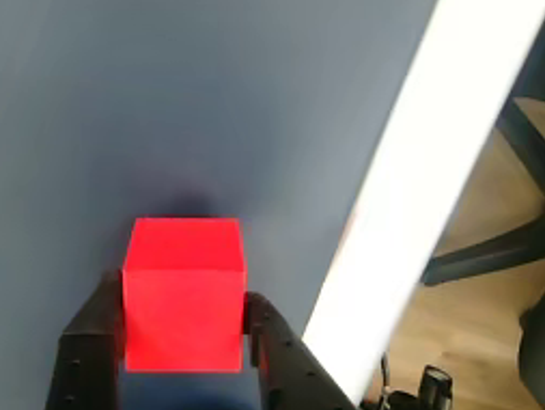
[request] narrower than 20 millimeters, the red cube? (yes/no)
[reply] no
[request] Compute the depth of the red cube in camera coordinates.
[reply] 137 millimeters
